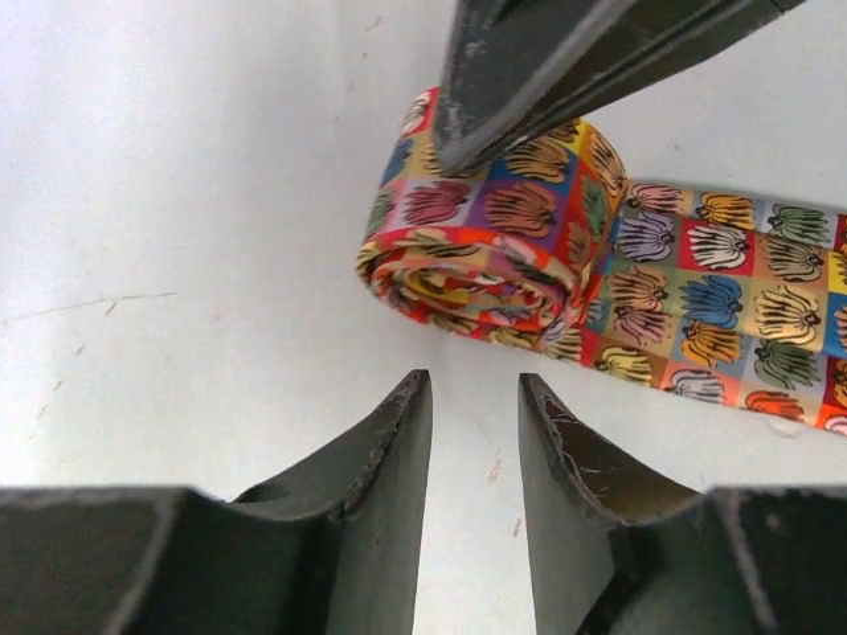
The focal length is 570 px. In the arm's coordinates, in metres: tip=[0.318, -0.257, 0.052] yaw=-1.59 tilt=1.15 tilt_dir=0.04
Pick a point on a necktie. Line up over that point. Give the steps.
Necktie: pixel (834, 320)
Spot straight below the gripper: (487, 404)
Error right in the image ≈ 0.106 m
Error up in the image ≈ 0.021 m
Image right, in the arm's axes = (cos(yaw), sin(yaw)) = (cos(-1.59), sin(-1.59)) = (-0.019, -1.000)
Image up, in the arm's axes = (-sin(yaw), cos(yaw)) = (1.000, -0.019)
Move = error right × image right + error up × image up = 0.106 × (-0.019, -1.000) + 0.021 × (1.000, -0.019) = (0.019, -0.106) m
New position = tip + move = (0.318, -0.257) + (0.019, -0.106) = (0.337, -0.363) m
Distance to move = √(0.019² + (-0.106)²) = 0.108 m
Lined up before moving (within 0.02 m)? 0.108 ≥ 0.02, so no
